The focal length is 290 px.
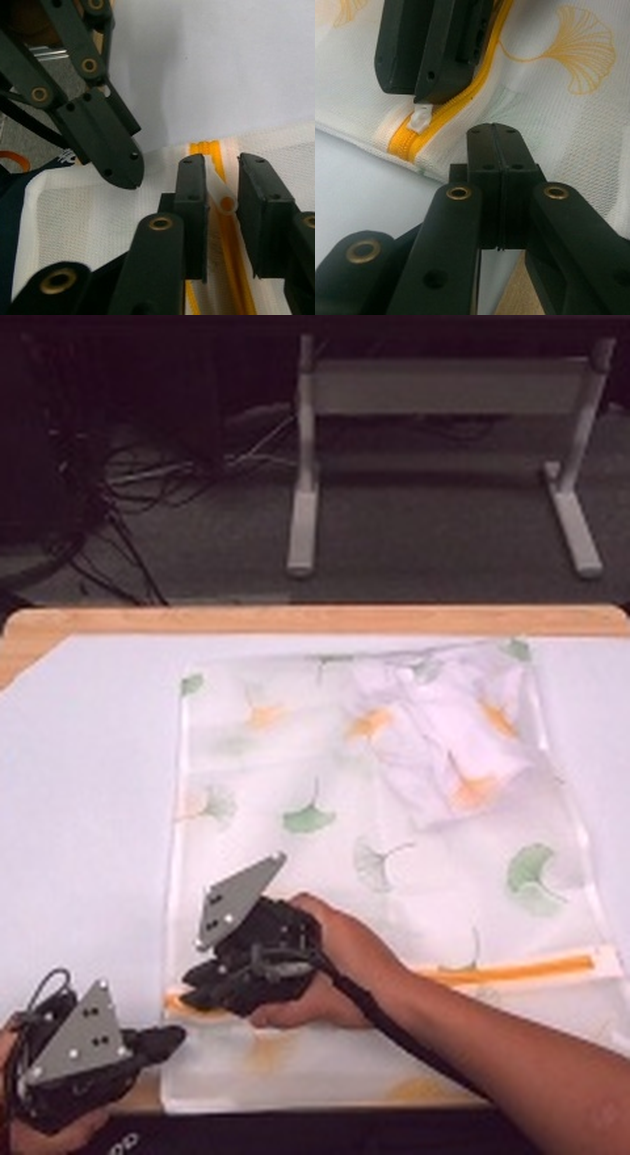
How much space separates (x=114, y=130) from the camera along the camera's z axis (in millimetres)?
108

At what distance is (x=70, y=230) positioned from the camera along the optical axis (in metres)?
0.129

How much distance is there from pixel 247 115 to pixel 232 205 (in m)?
0.052

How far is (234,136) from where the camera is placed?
129 mm

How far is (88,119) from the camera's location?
10.7 cm

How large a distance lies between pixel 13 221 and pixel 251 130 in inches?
6.56

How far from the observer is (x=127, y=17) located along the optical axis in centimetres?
18.2

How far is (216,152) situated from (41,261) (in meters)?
0.087

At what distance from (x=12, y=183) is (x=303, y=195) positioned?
22.1 cm

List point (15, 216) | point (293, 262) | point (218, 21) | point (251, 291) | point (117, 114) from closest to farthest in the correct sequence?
point (293, 262)
point (251, 291)
point (117, 114)
point (218, 21)
point (15, 216)

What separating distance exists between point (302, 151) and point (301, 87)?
0.037 m

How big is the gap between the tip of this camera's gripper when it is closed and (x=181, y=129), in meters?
0.037

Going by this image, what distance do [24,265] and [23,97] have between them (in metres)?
0.069

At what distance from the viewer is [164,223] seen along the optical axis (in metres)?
0.064

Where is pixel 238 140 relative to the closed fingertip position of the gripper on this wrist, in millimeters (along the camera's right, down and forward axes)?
(13, -14, 17)

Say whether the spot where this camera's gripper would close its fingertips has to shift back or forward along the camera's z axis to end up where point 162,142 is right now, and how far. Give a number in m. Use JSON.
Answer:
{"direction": "forward", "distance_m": 0.028}

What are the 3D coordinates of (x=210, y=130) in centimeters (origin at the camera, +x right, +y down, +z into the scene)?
(2.6, -1.3, 13.4)

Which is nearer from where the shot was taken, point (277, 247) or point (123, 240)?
point (277, 247)

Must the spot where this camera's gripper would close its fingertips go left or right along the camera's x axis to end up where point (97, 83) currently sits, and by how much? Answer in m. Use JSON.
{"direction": "left", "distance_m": 0.046}

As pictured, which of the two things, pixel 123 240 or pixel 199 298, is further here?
pixel 123 240

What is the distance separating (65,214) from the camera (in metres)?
0.134

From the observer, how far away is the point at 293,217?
0.201ft

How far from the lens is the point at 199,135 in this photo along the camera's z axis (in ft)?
0.442

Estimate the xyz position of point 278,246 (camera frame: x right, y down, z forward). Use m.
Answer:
(0.029, 0.021, 0.066)

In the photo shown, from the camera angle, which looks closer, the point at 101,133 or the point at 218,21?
the point at 101,133

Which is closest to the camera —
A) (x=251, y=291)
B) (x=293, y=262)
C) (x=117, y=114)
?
(x=293, y=262)

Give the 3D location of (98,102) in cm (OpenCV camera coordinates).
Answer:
(-2.1, -2.0, 10.7)
